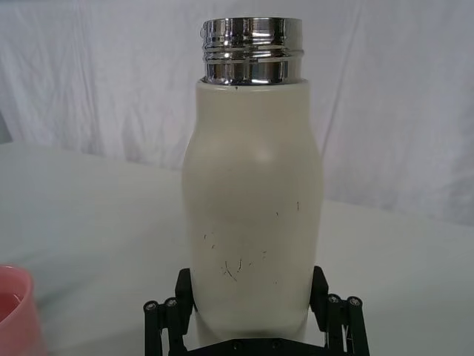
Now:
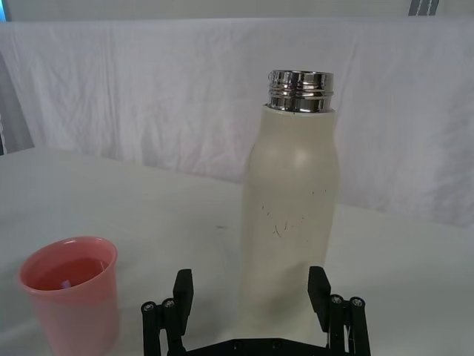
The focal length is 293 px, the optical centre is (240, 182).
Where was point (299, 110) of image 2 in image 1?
[251, 81]
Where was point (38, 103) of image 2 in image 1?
[12, 94]
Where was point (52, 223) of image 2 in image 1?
[8, 230]
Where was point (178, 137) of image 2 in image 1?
[161, 128]
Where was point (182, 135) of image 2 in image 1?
[165, 126]
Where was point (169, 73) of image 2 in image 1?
[147, 55]
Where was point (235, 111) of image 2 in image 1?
hidden
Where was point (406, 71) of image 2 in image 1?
[418, 44]
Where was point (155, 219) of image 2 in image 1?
[126, 223]
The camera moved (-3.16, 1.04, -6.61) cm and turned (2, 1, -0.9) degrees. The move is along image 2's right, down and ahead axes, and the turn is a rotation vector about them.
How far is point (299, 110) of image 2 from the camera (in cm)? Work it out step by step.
In image 1: (251, 81)
Lens distortion: small
Corrected for the turn = (251, 81) rotated by (-2, -1, 0.9) degrees = (247, 93)
Disparity in x = 247 - 299 = -52 px
Pixels from centre = 247 - 240 = 7 px
Depth = (focal length * move right - pixels from centre * move ahead) / disparity = (293 * (-3.16) - 7 * (-6.61)) / (-52) = (-925.88 - (-46.27)) / (-52) = -879.61 / (-52) = 16.9 cm
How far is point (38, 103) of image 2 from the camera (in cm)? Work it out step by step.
In image 1: (12, 94)
Lens distortion: small
Corrected for the turn = (12, 94) rotated by (-2, -1, 0.9) degrees = (7, 100)
Disparity in x = 7 - 38 = -31 px
Pixels from centre = 7 - 240 = -233 px
Depth = (focal length * move right - pixels from centre * move ahead) / disparity = (293 * (-3.16) - (-233) * (-6.61)) / (-31) = (-925.88 - 1540.13) / (-31) = -2466.01 / (-31) = 79.5 cm
